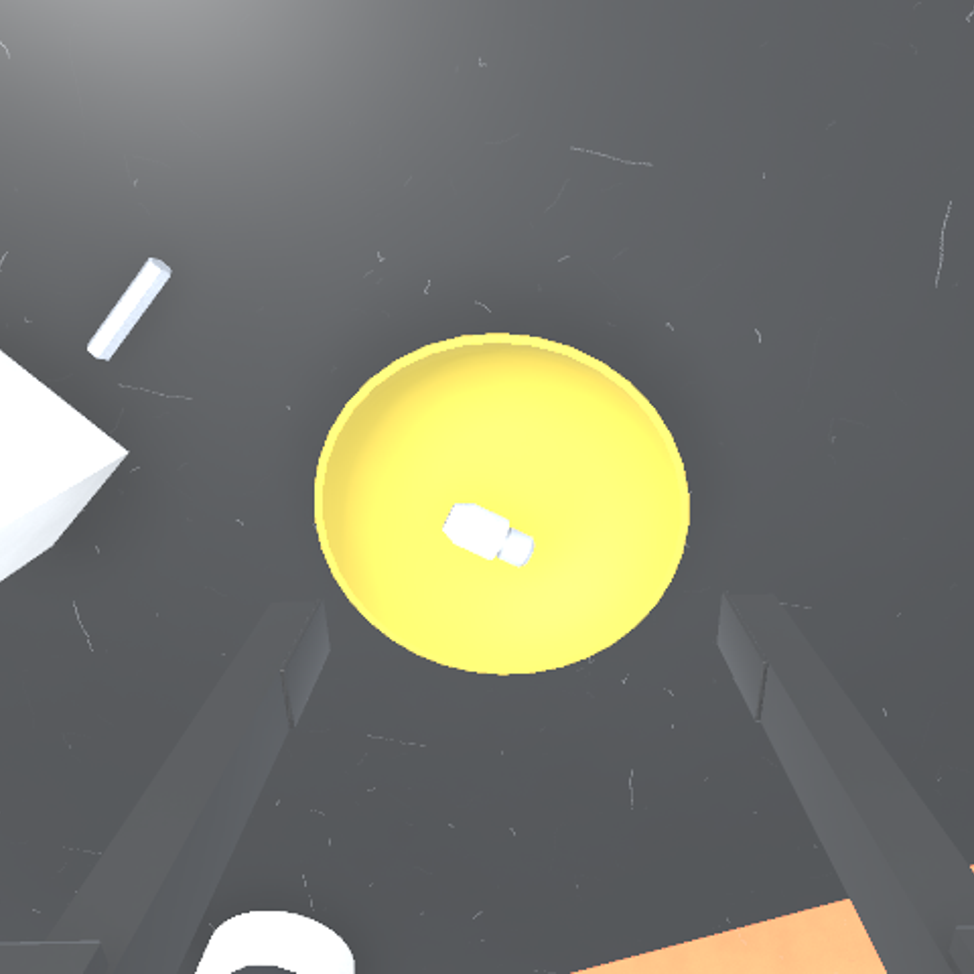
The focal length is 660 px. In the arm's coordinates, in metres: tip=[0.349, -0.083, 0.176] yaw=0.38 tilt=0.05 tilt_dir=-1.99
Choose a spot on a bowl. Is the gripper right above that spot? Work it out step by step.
Bowl: at (514, 463)
Going straight down, the gripper lands at: (530, 459)
Gap right in the image ~ -0.007 m
Gap up in the image ~ -0.001 m
Image right, in the arm's axes = (cos(yaw), sin(yaw)) = (cos(0.38), sin(0.38)) = (0.929, 0.371)
Image up, in the arm's axes = (-sin(yaw), cos(yaw)) = (-0.371, 0.929)
Move = gap right * image right + gap up * image up = -0.007 * (0.929, 0.371) + (-0.001) * (-0.371, 0.929) = (-0.006, -0.004) m
New position = tip + move = (0.349, -0.083) + (-0.006, -0.004) = (0.343, -0.087) m
Distance to move = sqrt((-0.006)**2 + (-0.004)**2) = 0.007 m
Lined up (within 0.02 m)? 0.007 < 0.02, so yes
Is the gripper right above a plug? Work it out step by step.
Plug: at (488, 534)
Going straight down, the gripper lands at: (530, 459)
Gap right in the image ~ -0.018 m
Gap up in the image ~ -0.026 m
Image right, in the arm's axes = (cos(yaw), sin(yaw)) = (cos(0.38), sin(0.38)) = (0.929, 0.371)
Image up, in the arm's axes = (-sin(yaw), cos(yaw)) = (-0.371, 0.929)
Move = gap right * image right + gap up * image up = -0.018 * (0.929, 0.371) + (-0.026) * (-0.371, 0.929) = (-0.007, -0.031) m
New position = tip + move = (0.349, -0.083) + (-0.007, -0.031) = (0.342, -0.114) m
Distance to move = sqrt((-0.007)**2 + (-0.031)**2) = 0.032 m
Lined up (within 0.02 m)? 0.032 >= 0.02, so no
